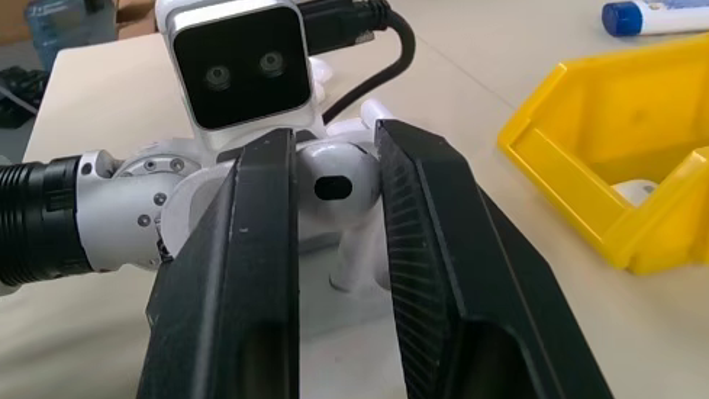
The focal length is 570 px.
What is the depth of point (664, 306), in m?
0.266
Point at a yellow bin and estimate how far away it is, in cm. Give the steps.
Location: (677, 115)
Edges: (629, 51), (672, 266)
Size in pixels = sqrt((672 - 629)**2 + (266 - 51)**2) = 219 px
Actual size ~ 12.3 cm
Distance = focal length * actual size / size in pixels = 570 * 12.3 / 219 = 32.0 cm
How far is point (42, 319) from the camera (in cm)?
31.4
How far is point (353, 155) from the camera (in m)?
0.101
